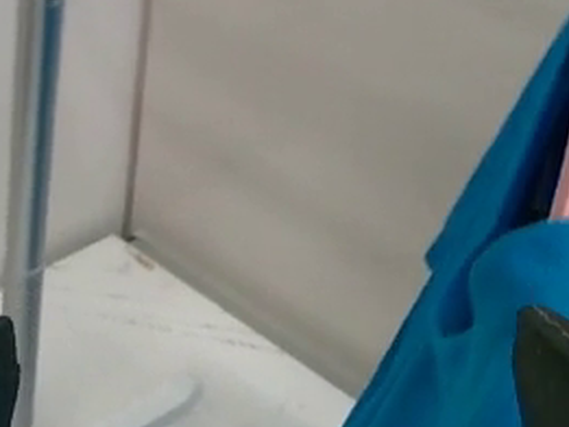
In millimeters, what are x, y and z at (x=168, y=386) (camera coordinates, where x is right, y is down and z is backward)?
(-103, 154, -767)

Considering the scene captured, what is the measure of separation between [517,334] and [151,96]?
0.774m

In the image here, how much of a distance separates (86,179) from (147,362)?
209 millimetres

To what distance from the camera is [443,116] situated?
2.247 ft

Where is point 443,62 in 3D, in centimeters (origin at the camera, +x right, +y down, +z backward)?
(12.3, -11.7, -66.7)

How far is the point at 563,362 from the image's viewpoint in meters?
0.120

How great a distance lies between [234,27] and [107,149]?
0.686ft

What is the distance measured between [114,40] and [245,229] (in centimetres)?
22.5

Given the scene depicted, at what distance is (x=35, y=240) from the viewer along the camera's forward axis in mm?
497

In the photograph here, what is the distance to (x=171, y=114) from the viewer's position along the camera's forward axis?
2.881ft

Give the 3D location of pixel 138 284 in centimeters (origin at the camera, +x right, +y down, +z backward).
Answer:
(-15.2, 7.4, -90.2)

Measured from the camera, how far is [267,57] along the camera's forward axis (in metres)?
0.773

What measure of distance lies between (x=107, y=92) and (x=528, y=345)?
764 mm

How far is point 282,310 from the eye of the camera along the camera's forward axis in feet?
2.903

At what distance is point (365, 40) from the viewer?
27.70 inches

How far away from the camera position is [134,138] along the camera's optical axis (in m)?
0.925

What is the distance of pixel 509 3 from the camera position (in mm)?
618
